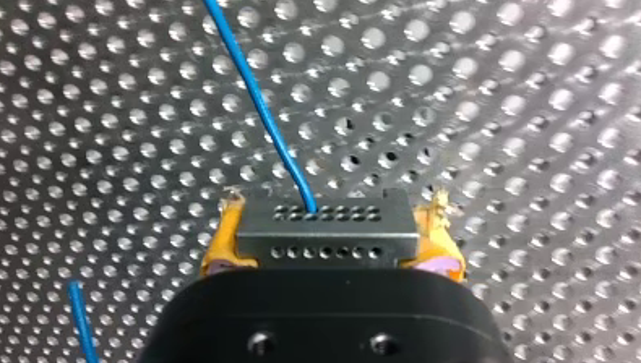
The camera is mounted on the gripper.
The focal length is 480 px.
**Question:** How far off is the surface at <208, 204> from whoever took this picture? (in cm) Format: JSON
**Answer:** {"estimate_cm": 29}

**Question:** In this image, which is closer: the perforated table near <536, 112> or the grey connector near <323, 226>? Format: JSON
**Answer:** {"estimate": "grey connector"}

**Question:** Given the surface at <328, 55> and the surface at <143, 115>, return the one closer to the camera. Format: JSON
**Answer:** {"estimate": "surface at <328, 55>"}

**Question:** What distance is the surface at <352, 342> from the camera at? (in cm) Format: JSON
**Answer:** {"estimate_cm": 7}

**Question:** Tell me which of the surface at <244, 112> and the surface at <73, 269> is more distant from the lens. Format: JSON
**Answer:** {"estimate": "surface at <73, 269>"}

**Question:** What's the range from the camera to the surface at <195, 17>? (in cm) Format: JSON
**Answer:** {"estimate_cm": 25}

